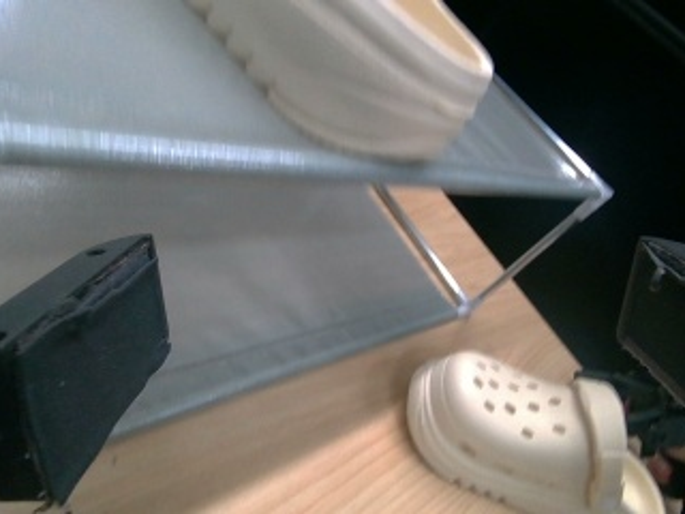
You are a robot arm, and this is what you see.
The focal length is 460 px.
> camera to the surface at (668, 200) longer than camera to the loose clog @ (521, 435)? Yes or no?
yes
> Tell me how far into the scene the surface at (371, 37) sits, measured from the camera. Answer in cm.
17.5
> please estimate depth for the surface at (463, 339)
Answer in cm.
49.4
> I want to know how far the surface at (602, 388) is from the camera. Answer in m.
0.359
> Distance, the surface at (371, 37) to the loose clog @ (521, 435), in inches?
11.6
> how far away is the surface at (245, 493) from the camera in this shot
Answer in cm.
27.2
